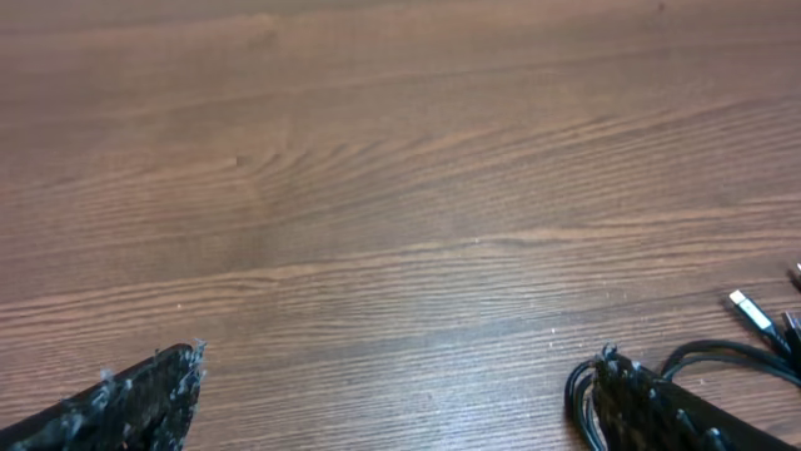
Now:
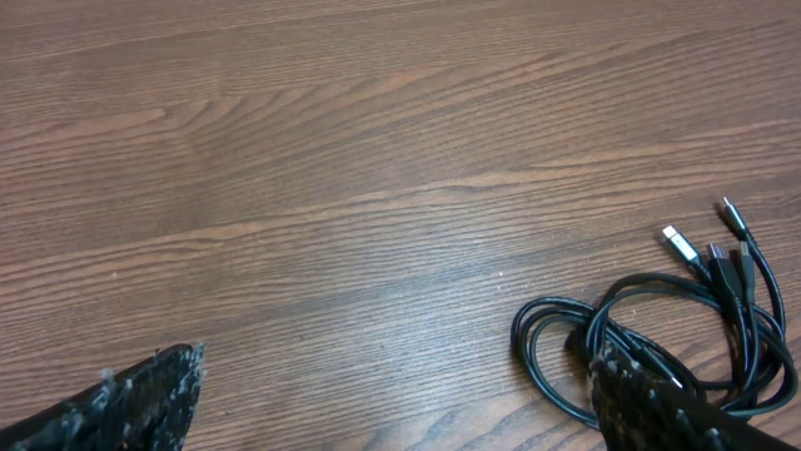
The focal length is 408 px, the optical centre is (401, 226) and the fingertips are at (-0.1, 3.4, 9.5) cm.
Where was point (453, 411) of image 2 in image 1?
out of view
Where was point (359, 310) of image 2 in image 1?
[408, 357]
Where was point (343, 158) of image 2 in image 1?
[398, 209]
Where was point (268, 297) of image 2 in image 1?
[319, 338]
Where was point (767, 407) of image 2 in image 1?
out of view
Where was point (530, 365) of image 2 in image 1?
[587, 430]
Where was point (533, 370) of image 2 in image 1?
[591, 435]
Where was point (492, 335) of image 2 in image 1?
[544, 394]
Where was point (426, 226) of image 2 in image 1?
[476, 277]
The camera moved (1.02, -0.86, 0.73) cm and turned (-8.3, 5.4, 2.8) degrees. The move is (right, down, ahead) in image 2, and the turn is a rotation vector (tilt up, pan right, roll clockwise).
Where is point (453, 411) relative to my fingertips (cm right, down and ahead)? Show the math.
Same point in image 1: out of view, so can't triangulate
Depth by eye ≈ 25.6 cm
Right of the camera = (x - centre x) × depth / focal length = (453 - 401) × 25.6 / 408 = 3.3 cm
Down from the camera = (y - centre y) × depth / focal length = (411 - 226) × 25.6 / 408 = 11.6 cm
Offset = (right, down, depth) - fingertips = (3.3, 11.6, 25.6) - (-0.1, 3.4, 9.5) = (3.4, 8.2, 16.1) cm
Would the fingertips close on that exact spot? no
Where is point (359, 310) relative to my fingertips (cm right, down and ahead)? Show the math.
Same point in image 1: (408, 357)
Lens distortion: small
Corrected for the turn = (408, 357) rotated by (8.3, -5.4, -2.8) degrees = (375, 295)
Disparity in x = 375 - 359 = 16 px
Pixels from centre = 375 - 401 = -26 px
Depth = (focal length × move right - pixels from centre × move ahead) / disparity = (408 × 1.02 - (-26) × 0.73) / 16 = (416.16 - (-18.98)) / 16 = 435.14 / 16 = 27.2 cm
Right of the camera = (x - centre x) × depth / focal length = (359 - 401) × 27.2 / 408 = -2.8 cm
Down from the camera = (y - centre y) × depth / focal length = (310 - 226) × 27.2 / 408 = 5.6 cm
Offset = (right, down, depth) - fingertips = (-2.8, 5.6, 27.2) - (-0.1, 3.4, 9.5) = (-2.7, 2.2, 17.7) cm
Would the fingertips close on that exact spot? no
